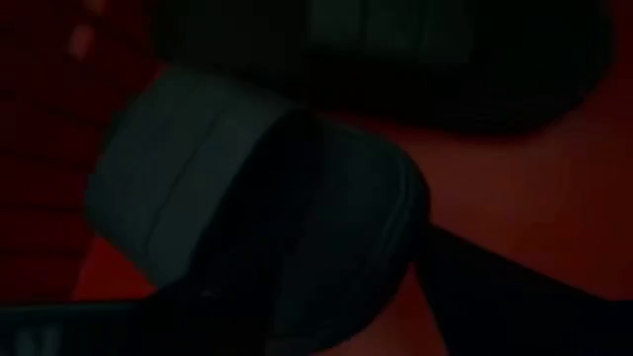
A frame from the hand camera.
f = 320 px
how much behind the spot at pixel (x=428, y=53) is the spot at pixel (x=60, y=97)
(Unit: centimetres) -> 6.3 centimetres
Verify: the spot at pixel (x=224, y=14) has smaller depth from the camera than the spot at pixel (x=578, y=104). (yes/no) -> no
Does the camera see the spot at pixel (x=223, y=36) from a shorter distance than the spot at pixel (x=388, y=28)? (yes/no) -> no
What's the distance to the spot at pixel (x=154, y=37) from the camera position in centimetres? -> 22.2 centimetres
